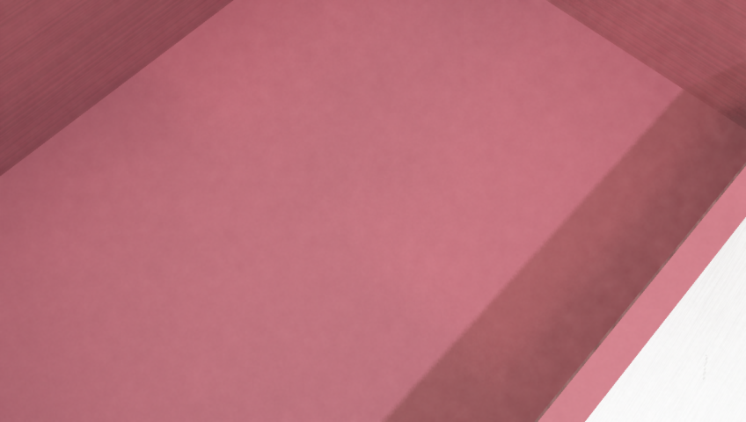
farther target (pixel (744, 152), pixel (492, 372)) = Pixel (744, 152)
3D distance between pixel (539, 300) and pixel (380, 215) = 2.1 inches
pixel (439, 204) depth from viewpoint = 9.3 inches
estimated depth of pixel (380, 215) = 9.2 inches
